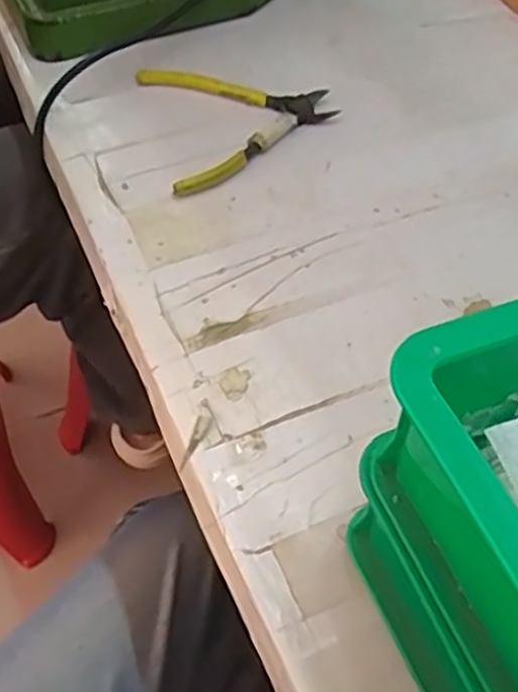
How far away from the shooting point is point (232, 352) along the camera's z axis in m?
0.442

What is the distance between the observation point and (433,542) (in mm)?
295

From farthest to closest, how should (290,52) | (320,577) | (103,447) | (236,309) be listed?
(103,447) > (290,52) > (236,309) > (320,577)

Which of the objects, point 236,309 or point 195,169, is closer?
point 236,309

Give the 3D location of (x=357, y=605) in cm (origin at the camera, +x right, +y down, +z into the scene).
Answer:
(4.6, 12.2, 36.3)

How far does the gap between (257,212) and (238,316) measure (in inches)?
3.52

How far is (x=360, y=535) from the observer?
368 millimetres

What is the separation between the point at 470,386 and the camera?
1.051ft

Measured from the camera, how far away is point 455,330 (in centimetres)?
26.8

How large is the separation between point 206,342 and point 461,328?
205mm

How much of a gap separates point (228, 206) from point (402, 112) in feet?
0.559

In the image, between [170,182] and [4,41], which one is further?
[4,41]

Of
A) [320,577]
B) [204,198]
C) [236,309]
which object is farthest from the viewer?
[204,198]

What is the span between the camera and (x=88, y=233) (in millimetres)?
497

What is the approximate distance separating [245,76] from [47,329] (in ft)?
2.803

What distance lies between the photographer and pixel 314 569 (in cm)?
37.2

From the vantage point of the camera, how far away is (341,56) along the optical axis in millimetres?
621

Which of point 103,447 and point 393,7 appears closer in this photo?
point 393,7

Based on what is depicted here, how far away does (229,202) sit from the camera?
0.514 meters

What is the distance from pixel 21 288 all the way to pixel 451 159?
1.297 ft

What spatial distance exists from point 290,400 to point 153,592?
0.807 feet

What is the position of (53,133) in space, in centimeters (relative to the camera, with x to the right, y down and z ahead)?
(-15.7, -16.2, 56.4)

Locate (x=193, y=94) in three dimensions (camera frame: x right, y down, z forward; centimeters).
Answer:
(-5.0, -19.3, 57.3)
